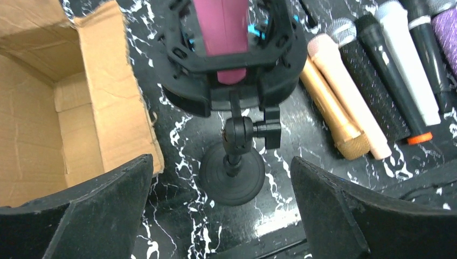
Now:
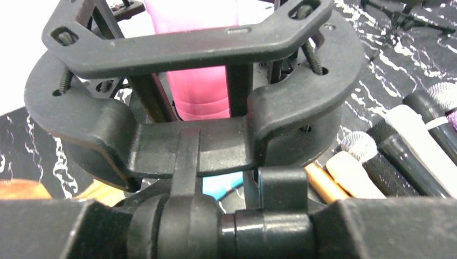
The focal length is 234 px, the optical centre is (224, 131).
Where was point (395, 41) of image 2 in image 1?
out of view
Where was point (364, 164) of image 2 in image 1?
[340, 47]
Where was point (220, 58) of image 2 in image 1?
moved
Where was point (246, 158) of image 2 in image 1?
moved
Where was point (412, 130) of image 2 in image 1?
[394, 25]
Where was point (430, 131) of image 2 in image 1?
[410, 30]
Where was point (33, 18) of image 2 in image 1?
out of view
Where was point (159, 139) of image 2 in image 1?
moved
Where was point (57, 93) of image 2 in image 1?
moved
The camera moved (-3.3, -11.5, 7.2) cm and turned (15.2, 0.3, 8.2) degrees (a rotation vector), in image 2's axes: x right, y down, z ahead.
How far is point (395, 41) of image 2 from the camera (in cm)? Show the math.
Match in image 1: out of view, so can't triangulate
Estimated depth: about 53.0 cm
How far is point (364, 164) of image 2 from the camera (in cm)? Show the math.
Match in image 1: (340, 47)
Lens distortion: small
Without the rotation = (340, 47) rotated by (-15.2, -0.3, -8.2) degrees = (323, 98)
Parallax in y = 98 - 164 = -66 px
Pixels from centre = 98 - 131 = -33 px
Depth = (focal length * move down - pixels from centre * move ahead) / parallax = (234 * (-11.5) - (-33) * 7.2) / (-66) = (-2691 - (-237.6)) / (-66) = -2453.4 / (-66) = 37.2 cm
